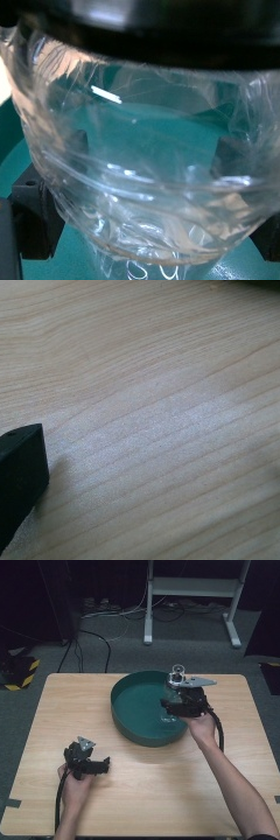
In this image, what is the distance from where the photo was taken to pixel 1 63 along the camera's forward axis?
0.436 metres

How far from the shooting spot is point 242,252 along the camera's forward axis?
204mm

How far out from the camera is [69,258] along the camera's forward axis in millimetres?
197

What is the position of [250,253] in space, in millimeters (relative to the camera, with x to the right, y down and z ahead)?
(86, 89, 203)

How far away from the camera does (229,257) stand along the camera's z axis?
201mm

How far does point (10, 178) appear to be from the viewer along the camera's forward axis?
0.786ft

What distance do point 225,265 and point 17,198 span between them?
182 mm

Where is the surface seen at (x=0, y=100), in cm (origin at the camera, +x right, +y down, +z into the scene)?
(-21.1, -5.9, 37.1)

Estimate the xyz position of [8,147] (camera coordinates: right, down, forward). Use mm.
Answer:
(-134, 8, 252)

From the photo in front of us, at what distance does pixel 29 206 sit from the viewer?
0.069 meters

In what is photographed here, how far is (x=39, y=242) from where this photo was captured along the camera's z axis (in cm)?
7.1

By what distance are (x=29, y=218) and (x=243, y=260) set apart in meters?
0.185

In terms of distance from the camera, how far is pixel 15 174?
24.3 cm

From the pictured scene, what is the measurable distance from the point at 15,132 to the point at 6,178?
0.157 ft

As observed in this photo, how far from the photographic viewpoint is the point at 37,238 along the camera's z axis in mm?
70
